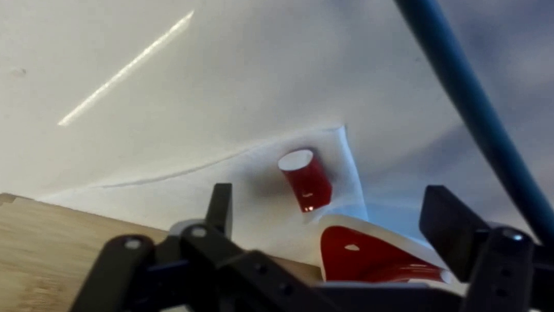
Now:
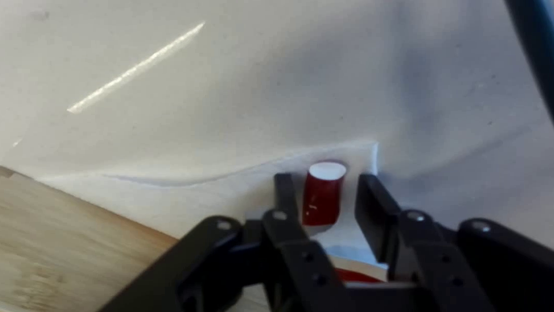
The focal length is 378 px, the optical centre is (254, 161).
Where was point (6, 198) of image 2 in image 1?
[10, 221]
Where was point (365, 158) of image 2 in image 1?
[334, 142]
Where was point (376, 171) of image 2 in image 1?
[349, 153]
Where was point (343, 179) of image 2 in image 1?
[319, 164]
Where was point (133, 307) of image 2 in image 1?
on the gripper
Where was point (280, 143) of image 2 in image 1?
[245, 139]
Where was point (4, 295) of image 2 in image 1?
[12, 310]
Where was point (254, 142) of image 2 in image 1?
[219, 141]
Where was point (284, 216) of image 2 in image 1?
on the gripper
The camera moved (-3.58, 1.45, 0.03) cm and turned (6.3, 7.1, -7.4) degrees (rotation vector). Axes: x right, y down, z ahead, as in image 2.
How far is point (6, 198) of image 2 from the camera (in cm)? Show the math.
In image 1: (10, 221)
Lens distortion: small
Corrected for the turn = (10, 221) rotated by (-6.3, -7.1, 7.4) degrees = (-78, 233)
Disparity in x = -78 - 6 = -84 px
Pixels from centre = -78 - 254 = -332 px
Depth = (focal length * move right - pixels from centre * move ahead) / disparity = (378 * (-3.58) - (-332) * 0.03) / (-84) = (-1353.24 - (-9.96)) / (-84) = -1343.28 / (-84) = 16.0 cm
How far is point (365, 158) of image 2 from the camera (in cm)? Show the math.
In image 1: (334, 142)
Lens distortion: small
Corrected for the turn = (334, 142) rotated by (-6.3, -7.1, 7.4) degrees = (285, 191)
Disparity in x = 285 - 365 = -80 px
Pixels from centre = 285 - 254 = 31 px
Depth = (focal length * move right - pixels from centre * move ahead) / disparity = (378 * (-3.58) - 31 * 0.03) / (-80) = (-1353.24 - 0.93) / (-80) = -1354.17 / (-80) = 16.9 cm
